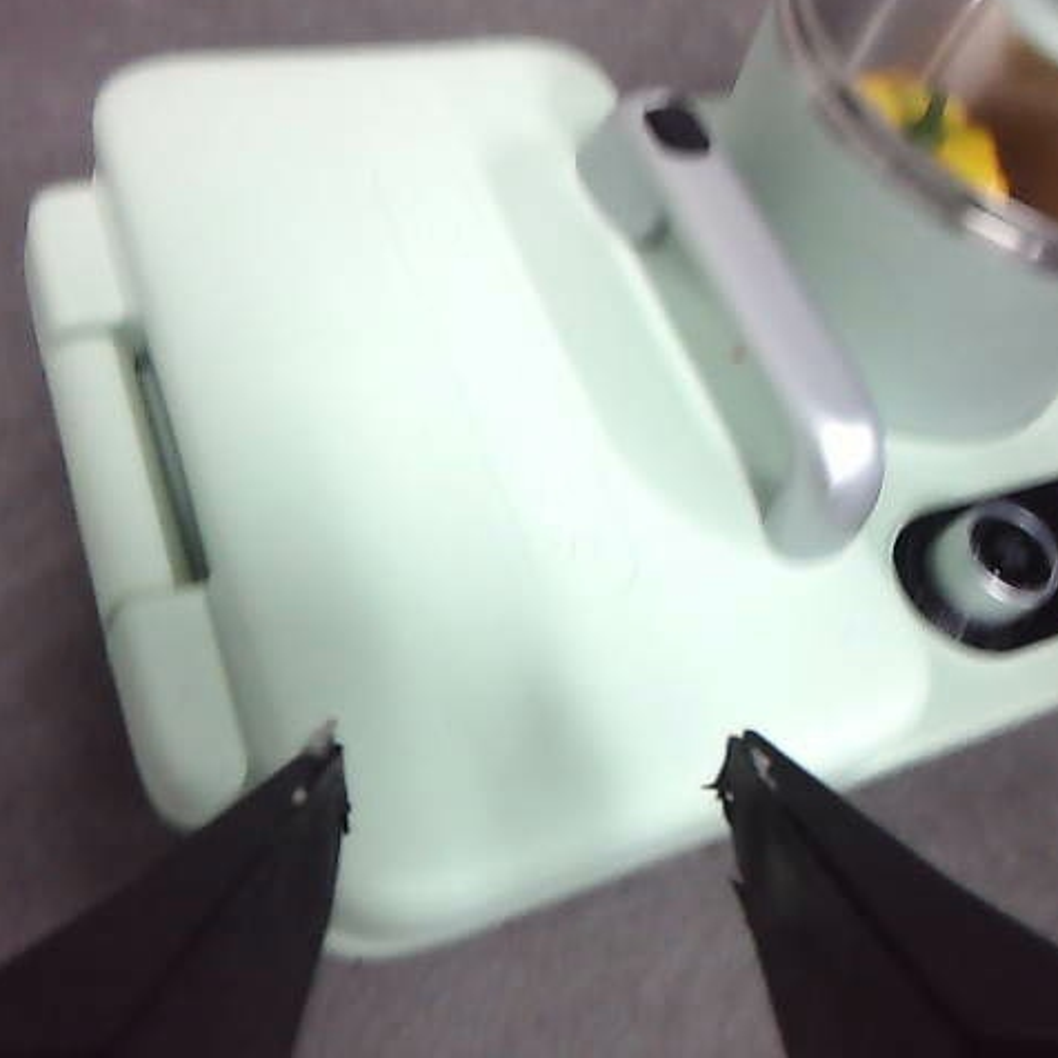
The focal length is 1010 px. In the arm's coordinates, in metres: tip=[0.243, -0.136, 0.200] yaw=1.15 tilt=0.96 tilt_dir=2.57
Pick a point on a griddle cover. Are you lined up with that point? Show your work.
Griddle cover: at (414, 436)
Where the gripper would land if it went straight down: (443, 898)
Gap right in the image ≈ -0.015 m
Gap up in the image ≈ 0.107 m
Image right, in the arm's axes = (cos(yaw), sin(yaw)) = (cos(1.15), sin(1.15)) = (0.408, 0.913)
Image up, in the arm's axes = (-sin(yaw), cos(yaw)) = (-0.913, 0.408)
Move = gap right * image right + gap up * image up = -0.015 * (0.408, 0.913) + 0.107 * (-0.913, 0.408) = (-0.104, 0.030) m
Goal = tip + move = (0.243, -0.136) + (-0.104, 0.030) = (0.139, -0.106) m
Distance to move = sqrt((-0.104)^2 + 0.030^2) = 0.108 m
Lined up (within 0.02 m)? 0.108 >= 0.02, so no
